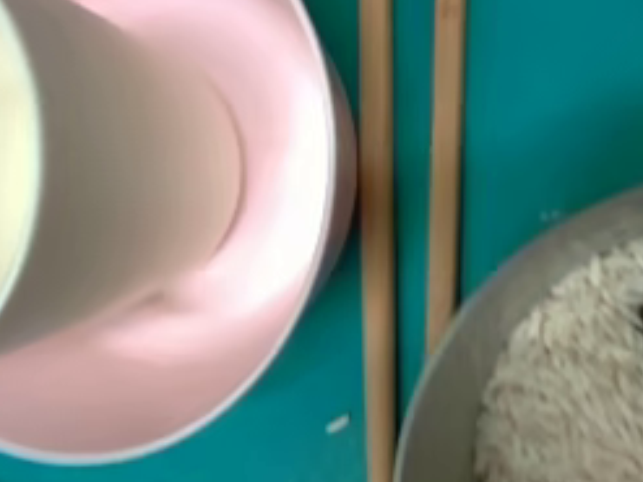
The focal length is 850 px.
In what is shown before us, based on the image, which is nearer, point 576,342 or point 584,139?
point 576,342

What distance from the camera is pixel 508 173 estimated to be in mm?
187

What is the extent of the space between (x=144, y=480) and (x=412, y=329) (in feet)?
0.268

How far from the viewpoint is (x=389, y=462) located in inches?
7.71

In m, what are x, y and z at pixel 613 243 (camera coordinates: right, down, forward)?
(0.055, 0.000, 0.154)

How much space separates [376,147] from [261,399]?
0.068 m

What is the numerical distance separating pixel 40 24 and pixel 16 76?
13 millimetres

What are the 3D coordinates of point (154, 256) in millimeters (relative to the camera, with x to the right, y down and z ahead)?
(-32, 3, 170)

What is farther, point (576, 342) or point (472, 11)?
point (472, 11)

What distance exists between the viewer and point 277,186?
203mm

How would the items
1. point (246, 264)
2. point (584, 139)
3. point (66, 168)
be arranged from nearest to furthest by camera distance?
point (66, 168) → point (584, 139) → point (246, 264)

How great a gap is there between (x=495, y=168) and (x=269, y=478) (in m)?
0.093

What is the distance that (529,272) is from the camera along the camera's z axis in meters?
0.153

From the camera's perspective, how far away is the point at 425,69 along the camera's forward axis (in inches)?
7.55

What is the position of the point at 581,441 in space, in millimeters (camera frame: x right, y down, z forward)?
(51, 39, 161)

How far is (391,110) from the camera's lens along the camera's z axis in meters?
0.194

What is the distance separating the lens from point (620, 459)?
161 mm

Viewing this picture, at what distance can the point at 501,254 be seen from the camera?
18.8 centimetres

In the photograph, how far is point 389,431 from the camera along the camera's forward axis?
0.196 meters

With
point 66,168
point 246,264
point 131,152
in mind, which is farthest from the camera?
point 246,264

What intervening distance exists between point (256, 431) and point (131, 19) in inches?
4.08

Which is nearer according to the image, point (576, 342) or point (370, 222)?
point (576, 342)

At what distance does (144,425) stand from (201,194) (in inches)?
1.93
